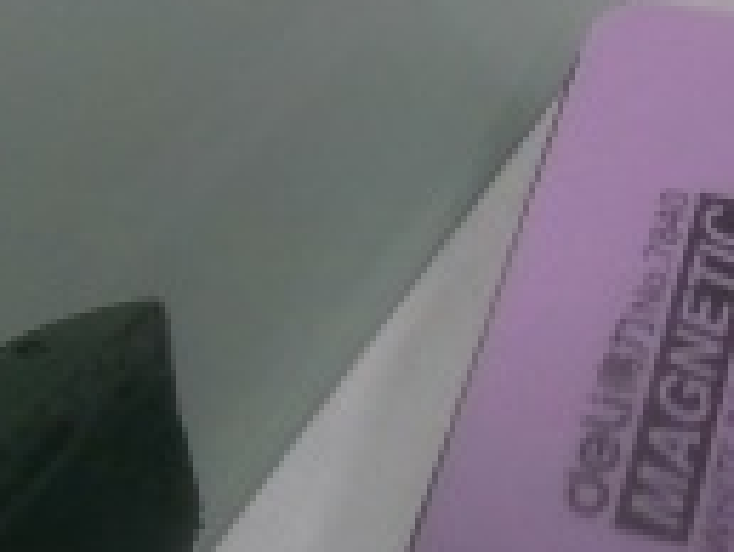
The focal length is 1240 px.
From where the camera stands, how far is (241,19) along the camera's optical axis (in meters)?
0.155

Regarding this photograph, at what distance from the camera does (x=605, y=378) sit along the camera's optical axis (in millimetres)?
145

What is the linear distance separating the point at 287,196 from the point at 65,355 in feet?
0.273

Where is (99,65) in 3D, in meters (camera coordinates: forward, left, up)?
(0.143, 0.028, 0.023)

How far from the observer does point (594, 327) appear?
0.489ft

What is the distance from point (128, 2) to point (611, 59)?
6.5cm

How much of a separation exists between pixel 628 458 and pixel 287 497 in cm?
5.4

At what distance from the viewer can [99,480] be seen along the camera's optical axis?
0.082 meters

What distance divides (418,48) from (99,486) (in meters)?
0.109

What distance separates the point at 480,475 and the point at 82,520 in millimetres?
69

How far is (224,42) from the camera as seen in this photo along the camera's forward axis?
0.505 ft

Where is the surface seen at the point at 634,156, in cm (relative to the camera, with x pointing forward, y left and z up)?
(16.1, -3.6, 1.6)

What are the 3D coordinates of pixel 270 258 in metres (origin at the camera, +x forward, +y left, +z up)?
(0.168, 0.012, 0.002)

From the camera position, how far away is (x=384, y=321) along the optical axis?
18.6 cm

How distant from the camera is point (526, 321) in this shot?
0.151 meters

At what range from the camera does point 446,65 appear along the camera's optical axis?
7.19 inches

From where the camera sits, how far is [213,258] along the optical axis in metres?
0.160
